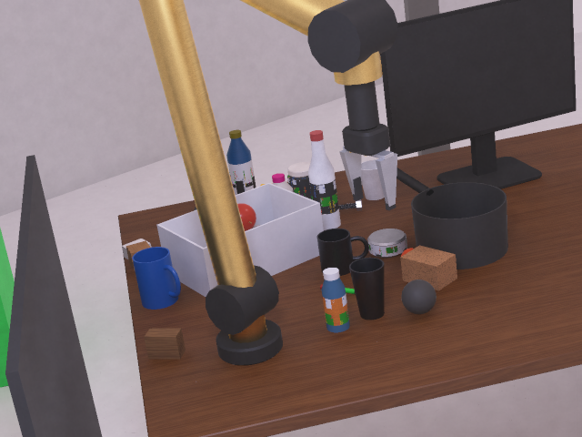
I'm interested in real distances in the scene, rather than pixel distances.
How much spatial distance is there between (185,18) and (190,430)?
693 millimetres

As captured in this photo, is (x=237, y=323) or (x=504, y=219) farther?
(x=504, y=219)

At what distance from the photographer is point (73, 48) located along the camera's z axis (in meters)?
5.45

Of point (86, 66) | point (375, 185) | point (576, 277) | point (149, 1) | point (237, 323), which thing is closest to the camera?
point (149, 1)

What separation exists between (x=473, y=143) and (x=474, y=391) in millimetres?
1062

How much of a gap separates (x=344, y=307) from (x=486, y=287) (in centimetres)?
30.8

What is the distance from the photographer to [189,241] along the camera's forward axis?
2.23 m

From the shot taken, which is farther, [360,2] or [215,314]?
[215,314]

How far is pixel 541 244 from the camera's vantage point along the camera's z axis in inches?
89.49

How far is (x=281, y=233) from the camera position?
7.530ft

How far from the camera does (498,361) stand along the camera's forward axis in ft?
6.13

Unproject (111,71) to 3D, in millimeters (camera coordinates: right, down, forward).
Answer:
(-940, -769, 5602)

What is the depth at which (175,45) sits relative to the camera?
1.80 meters

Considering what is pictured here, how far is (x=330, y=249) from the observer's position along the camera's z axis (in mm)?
2241

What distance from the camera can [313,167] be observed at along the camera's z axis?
244.7 cm

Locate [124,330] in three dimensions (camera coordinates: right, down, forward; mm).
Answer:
(-639, 427, 4099)

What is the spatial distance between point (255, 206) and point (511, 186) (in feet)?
2.05
